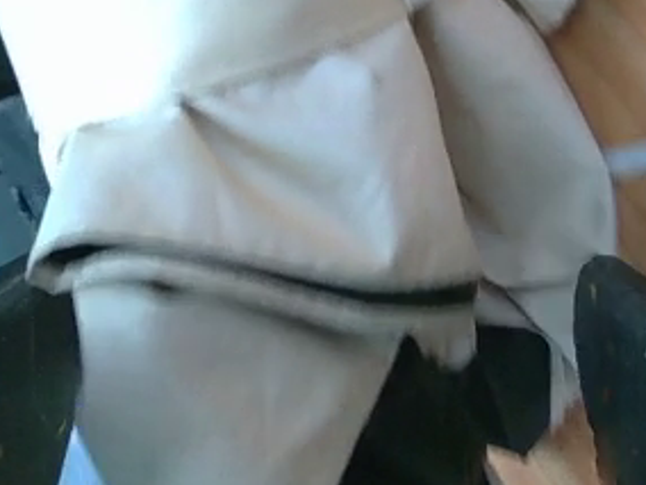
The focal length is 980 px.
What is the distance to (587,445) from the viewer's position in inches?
6.68

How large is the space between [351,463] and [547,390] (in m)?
0.045

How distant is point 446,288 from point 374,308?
0.45 inches

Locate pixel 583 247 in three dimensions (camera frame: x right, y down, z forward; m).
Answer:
(0.041, 0.001, 0.153)

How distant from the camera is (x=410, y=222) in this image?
12.8cm

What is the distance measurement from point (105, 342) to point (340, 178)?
0.121 feet

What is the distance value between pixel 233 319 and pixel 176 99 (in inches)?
1.17

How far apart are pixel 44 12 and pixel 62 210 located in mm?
27

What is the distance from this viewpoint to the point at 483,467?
148 millimetres

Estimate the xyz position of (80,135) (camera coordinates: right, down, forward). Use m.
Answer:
(-0.033, -0.015, 0.135)

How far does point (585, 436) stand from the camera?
6.67 inches

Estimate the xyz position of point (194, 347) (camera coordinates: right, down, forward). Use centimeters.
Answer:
(-1.6, 1.3, 12.7)

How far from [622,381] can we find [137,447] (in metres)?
0.062

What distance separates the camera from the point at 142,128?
0.425 ft

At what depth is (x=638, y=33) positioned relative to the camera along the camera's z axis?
0.137 metres

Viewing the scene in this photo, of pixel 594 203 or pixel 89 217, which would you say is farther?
pixel 594 203

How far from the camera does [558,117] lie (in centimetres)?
14.4

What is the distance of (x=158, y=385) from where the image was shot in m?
0.127

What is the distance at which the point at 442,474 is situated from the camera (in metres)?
0.137
